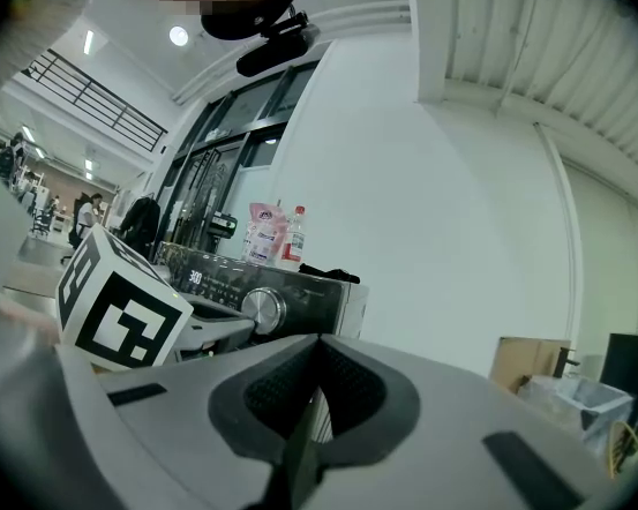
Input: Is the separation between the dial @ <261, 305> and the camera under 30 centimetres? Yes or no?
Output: Yes.
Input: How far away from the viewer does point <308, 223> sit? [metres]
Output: Approx. 1.161 metres.
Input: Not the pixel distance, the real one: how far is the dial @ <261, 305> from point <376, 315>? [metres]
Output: Approx. 0.833 metres.
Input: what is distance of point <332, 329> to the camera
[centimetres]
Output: Approx. 22.3 centimetres.
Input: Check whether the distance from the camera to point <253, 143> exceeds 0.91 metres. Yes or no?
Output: Yes.
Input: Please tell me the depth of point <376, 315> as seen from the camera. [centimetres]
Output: Approx. 91.3 centimetres.
